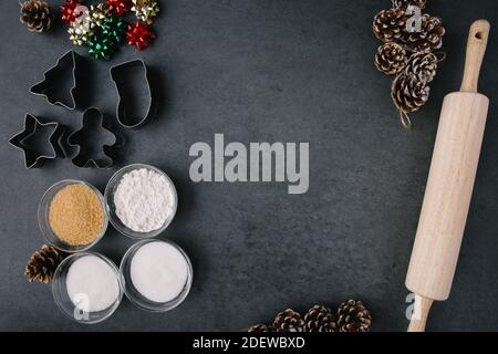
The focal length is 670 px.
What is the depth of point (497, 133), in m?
0.807
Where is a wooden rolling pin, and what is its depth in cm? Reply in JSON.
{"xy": [448, 186], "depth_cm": 75.6}
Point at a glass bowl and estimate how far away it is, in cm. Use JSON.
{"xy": [113, 207], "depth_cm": 82.0}
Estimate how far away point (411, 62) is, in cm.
79.0
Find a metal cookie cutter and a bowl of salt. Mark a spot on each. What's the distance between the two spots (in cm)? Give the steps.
Metal cookie cutter: pixel (130, 94), depth ≈ 84.0 cm
Bowl of salt: pixel (156, 274), depth ≈ 81.0 cm
Gap in the image plane ≈ 22.4 cm
Depth gap = 84.0 − 81.0 = 3.0 cm
Straight-line distance = √(gap in the image plane² + depth gap²) = √(22.4² + 3.0²) = 22.6 cm
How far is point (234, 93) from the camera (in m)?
0.828
